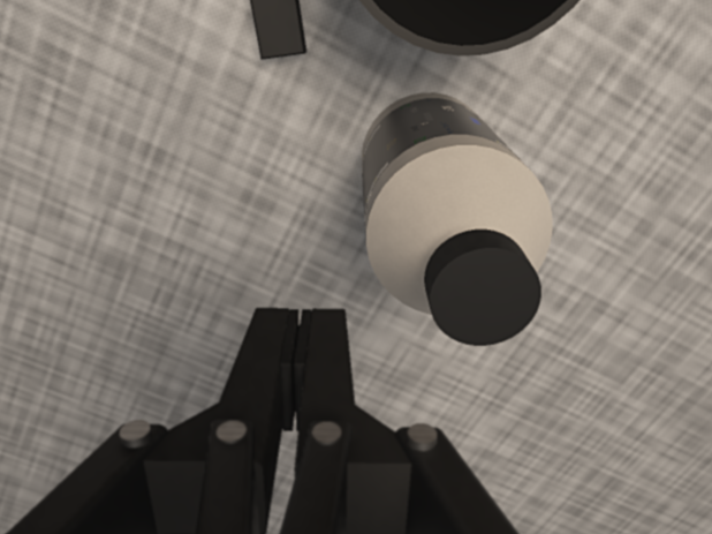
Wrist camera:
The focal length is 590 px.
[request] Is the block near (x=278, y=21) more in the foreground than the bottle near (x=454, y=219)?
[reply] No.
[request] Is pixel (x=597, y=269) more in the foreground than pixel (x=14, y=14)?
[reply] No.
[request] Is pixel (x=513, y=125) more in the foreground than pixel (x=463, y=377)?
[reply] Yes.
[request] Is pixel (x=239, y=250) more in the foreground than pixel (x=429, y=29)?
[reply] No.
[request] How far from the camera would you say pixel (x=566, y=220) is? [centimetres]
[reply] 29.7
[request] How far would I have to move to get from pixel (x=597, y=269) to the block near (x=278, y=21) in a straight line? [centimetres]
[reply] 20.2
